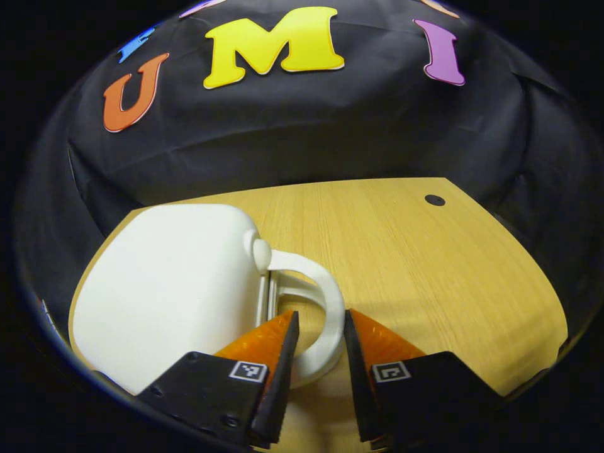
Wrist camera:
At what distance from the camera does the surface at <373, 116> appear?
(A) 410mm
(B) 1023mm
(C) 648mm
A
how far away is the surface at <473, 241> from the surface at <204, 307>
(A) 435mm
(B) 269mm
(C) 703mm
(D) 1137mm
A
Now determine: the surface at <324, 129> or the surface at <473, 241>, which is farther from the camera?
(A) the surface at <473, 241>
(B) the surface at <324, 129>
B
camera to the surface at <204, 307> distance pls
(A) 209mm
(B) 554mm
(C) 341mm
(D) 129mm
D
Determine whether the surface at <345, 275> is positioned at a distance of less than 200mm from the camera.
(A) Yes
(B) No
B
i need the depth for the surface at <407, 313>
(A) 108mm
(B) 208mm
(C) 56mm
B
From the camera, how far is the surface at <377, 233>?
(A) 1503mm
(B) 345mm
(C) 720mm
B
